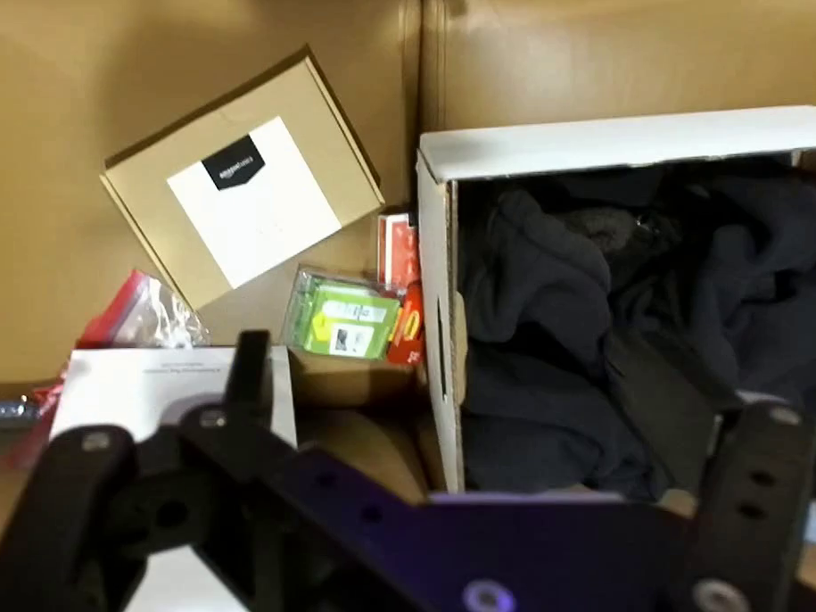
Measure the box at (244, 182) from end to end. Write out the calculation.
Real size ≈ 23.3 cm
Edge pixels: (141, 240), (349, 124)
Size in the image = √((349 - 141)² + (240 - 124)²) = 238 px
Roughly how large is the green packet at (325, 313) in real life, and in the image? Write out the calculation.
Real size ≈ 11.8 cm
Edge pixels: (288, 306), (394, 327)
Size in the image = √((394 - 288)² + (327 - 306)²) = 108 px
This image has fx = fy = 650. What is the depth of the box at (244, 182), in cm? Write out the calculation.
Distance from the camera = focal length × real size / size in the image = 650 × 23.3 / 238 = 63.6 cm
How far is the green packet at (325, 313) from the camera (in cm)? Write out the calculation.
Distance from the camera = focal length × real size / size in the image = 650 × 11.8 / 108 = 71.0 cm
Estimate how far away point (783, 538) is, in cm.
8.0
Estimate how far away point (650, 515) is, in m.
0.095
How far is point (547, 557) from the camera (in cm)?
8.5
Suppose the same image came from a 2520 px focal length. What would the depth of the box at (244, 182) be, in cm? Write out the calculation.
Distance from the camera = focal length × real size / size in the image = 2520 × 23.3 / 238 = 246.7 cm
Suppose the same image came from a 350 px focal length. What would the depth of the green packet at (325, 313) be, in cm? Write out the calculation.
Distance from the camera = focal length × real size / size in the image = 350 × 11.8 / 108 = 38.2 cm
